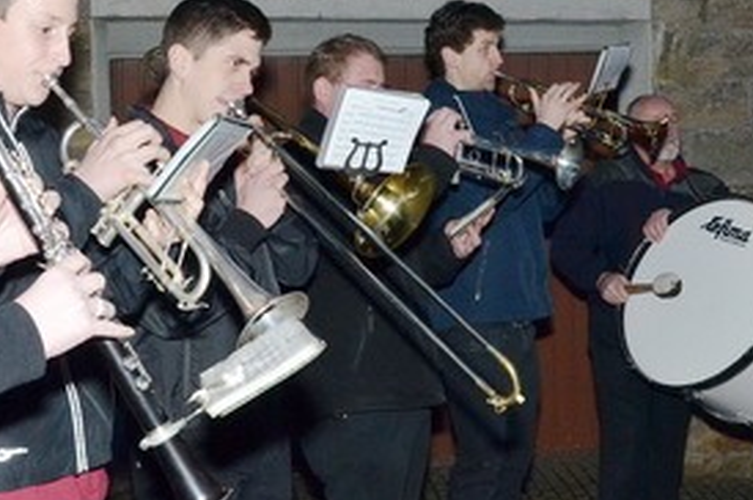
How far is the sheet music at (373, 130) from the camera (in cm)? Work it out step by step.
Opposite edges: (315, 163), (430, 103)
Physical size ≈ 37.3 cm
Size in the image = sqrt((430 - 315)^2 + (163 - 103)^2) = 130 px
Focal length ≈ 1510 px
Depth = focal length * physical size / size in the image = 1510 * 37.3 / 130 = 433.3 cm
